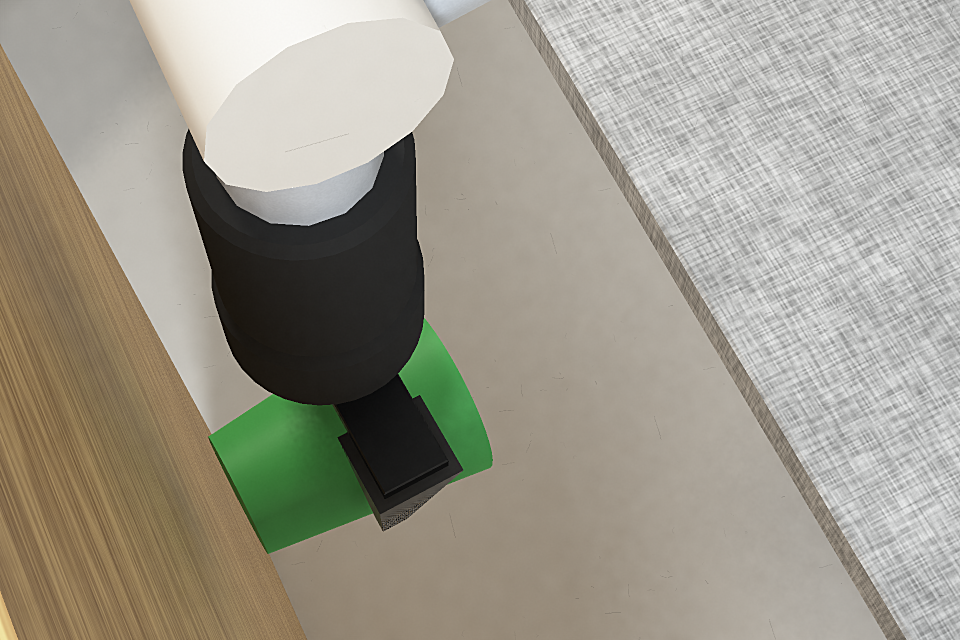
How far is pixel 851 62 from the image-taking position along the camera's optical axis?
2.741 ft

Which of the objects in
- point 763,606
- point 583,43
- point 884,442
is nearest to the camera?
point 884,442

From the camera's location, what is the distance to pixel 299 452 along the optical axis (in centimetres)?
60.8

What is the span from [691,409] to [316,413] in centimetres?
100.9

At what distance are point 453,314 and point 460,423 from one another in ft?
3.31

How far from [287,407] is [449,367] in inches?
2.64

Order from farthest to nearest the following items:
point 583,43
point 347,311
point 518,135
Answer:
point 518,135
point 583,43
point 347,311

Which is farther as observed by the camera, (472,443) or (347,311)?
(472,443)

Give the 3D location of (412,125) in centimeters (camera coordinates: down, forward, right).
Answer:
(-4.6, 36.3, -1.6)

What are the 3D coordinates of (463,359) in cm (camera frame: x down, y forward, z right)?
(4.1, 160.5, -1.7)

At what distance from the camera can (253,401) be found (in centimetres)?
159.0

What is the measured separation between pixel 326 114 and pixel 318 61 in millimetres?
21

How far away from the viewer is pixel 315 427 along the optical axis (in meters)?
0.61

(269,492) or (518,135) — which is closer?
(269,492)

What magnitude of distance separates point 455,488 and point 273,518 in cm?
94.8

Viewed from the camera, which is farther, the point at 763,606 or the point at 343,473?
the point at 763,606

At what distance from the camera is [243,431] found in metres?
0.62

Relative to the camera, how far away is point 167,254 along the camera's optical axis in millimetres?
1656

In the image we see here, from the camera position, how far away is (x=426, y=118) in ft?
5.63

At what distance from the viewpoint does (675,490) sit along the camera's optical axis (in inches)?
60.93

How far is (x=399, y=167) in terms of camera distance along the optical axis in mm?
415

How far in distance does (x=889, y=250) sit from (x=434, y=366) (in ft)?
0.96

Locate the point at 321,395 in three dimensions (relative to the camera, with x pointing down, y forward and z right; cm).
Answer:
(2.4, 49.6, -5.1)
